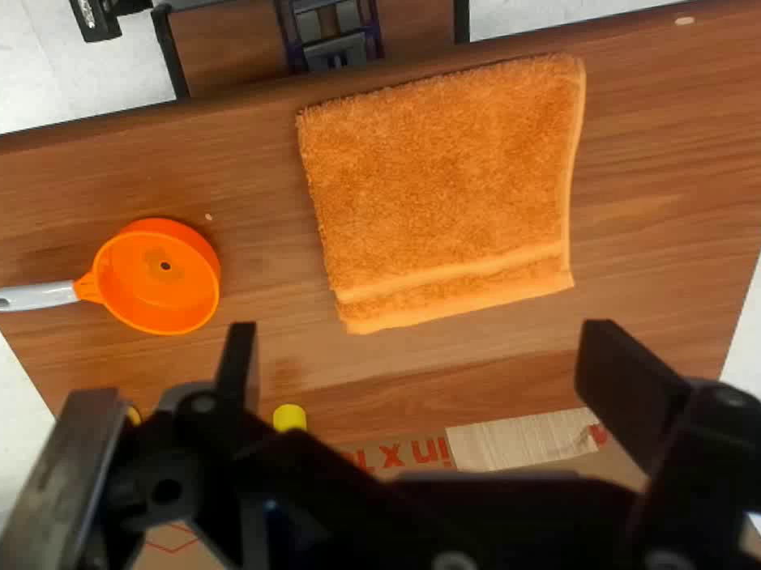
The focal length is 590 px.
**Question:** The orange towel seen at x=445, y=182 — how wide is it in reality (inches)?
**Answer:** The orange towel seen at x=445, y=182: about 7.1 in.

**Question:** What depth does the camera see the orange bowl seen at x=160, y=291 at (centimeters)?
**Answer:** Around 46.1 cm.

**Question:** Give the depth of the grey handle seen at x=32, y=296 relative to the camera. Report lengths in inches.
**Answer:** The depth is 17.8 in.

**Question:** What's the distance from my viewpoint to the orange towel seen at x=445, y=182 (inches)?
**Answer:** 16.1 in.

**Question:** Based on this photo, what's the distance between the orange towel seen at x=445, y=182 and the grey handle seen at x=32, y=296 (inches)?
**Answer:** approx 12.5 in

